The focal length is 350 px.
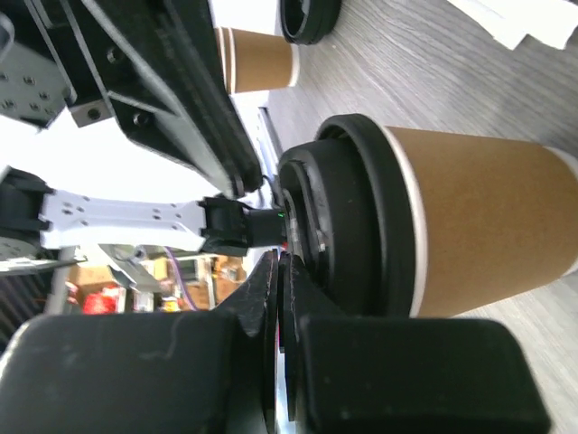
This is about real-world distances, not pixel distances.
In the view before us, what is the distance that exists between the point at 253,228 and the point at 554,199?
0.457 meters

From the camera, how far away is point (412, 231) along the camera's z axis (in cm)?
9.6

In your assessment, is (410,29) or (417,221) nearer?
(417,221)

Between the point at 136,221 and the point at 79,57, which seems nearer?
the point at 79,57

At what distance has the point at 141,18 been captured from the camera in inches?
4.90

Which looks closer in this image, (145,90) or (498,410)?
(498,410)

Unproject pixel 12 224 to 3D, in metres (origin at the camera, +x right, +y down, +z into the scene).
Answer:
(-0.307, 0.009, 0.385)

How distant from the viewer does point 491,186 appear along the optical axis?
0.112 m

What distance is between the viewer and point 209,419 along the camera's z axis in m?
0.031

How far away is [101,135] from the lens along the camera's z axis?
0.692 m

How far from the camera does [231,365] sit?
39 mm

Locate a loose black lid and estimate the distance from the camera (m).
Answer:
(307, 18), 0.334 m

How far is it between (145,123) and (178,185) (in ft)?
2.382

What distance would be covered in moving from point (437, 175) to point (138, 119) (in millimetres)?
136

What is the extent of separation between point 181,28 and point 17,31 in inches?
5.40

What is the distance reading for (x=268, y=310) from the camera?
0.275ft

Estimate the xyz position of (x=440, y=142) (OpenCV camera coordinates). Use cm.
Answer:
(5.0, -2.5, 11.8)

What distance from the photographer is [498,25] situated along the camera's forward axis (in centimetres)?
16.7
